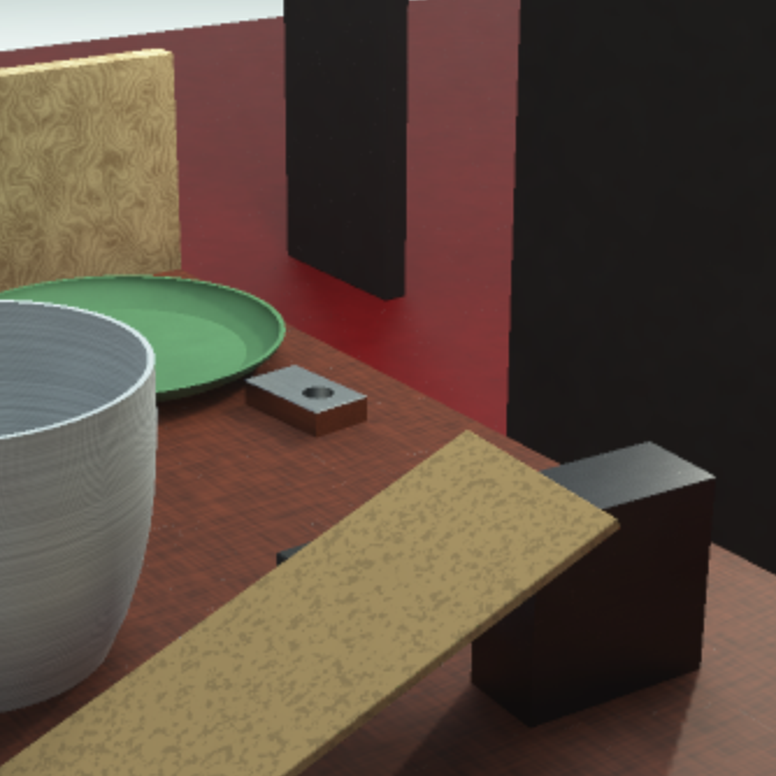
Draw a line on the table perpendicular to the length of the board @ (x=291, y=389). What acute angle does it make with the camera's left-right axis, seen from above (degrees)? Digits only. 42
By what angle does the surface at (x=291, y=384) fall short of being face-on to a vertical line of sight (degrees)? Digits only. 1
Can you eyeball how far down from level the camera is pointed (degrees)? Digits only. 22
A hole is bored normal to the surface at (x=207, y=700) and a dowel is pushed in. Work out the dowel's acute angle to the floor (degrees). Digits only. 66
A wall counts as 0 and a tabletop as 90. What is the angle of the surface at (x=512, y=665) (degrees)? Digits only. 0
